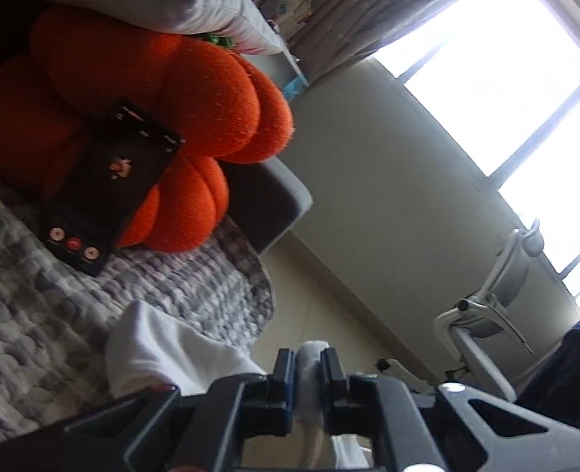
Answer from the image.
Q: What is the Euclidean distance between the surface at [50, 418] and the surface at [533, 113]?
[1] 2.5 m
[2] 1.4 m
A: [1]
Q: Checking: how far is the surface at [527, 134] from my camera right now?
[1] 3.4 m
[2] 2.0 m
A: [2]
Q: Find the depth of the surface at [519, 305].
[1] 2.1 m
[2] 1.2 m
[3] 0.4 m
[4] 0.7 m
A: [1]
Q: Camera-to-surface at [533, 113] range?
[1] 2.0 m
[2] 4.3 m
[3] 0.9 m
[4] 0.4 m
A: [1]
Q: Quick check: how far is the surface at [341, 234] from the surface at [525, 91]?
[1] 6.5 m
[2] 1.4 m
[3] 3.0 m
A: [2]
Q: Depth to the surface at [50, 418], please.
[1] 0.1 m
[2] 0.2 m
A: [2]
